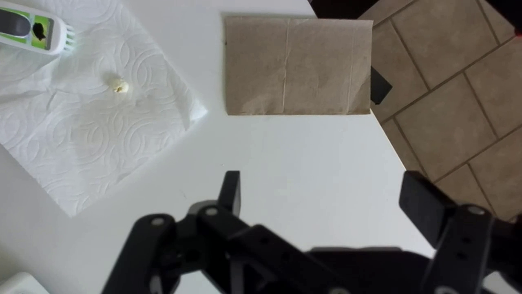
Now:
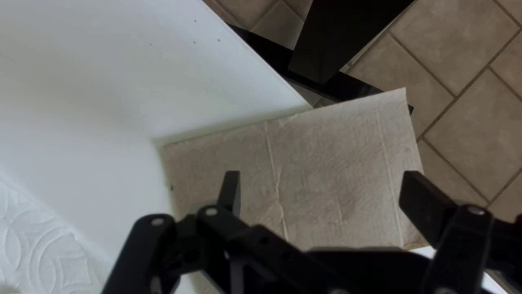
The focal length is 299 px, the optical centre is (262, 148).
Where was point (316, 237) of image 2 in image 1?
[301, 94]
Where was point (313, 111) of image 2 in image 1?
[318, 20]
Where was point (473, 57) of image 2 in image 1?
[453, 60]
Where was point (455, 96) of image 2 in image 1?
[429, 89]
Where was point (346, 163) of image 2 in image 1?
[328, 56]
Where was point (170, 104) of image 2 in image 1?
out of view
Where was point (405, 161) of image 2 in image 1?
[362, 64]
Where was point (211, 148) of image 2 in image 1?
[254, 25]
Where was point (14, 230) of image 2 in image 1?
[128, 43]
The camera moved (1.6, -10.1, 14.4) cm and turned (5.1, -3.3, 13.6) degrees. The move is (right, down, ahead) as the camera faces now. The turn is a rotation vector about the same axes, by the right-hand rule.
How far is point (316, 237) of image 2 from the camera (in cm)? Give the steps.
Same point in image 1: (301, 94)
Lens distortion: small
Without the rotation = (301, 94) rotated by (-5.1, 3.3, -13.6) degrees = (307, 111)
Shift in y = 111 - 237 = -126 px
Pixels from centre = 111 - 148 = -37 px
Depth = (focal length * move down - pixels from centre * move ahead) / shift = (299 * (-10.1) - (-37) * 14.4) / (-126) = (-3019.9 - (-532.8)) / (-126) = -2487.1 / (-126) = 19.7 cm
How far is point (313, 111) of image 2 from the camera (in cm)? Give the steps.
Same point in image 1: (318, 20)
Lens distortion: small
Without the rotation = (318, 20) rotated by (-5.1, 3.3, -13.6) degrees = (306, 38)
Shift in y = 38 - 111 = -73 px
Pixels from centre = 38 - 148 = -110 px
Depth = (focal length * move down - pixels from centre * move ahead) / shift = (299 * (-10.1) - (-110) * 14.4) / (-73) = (-3019.9 - (-1584)) / (-73) = -1435.9 / (-73) = 19.7 cm
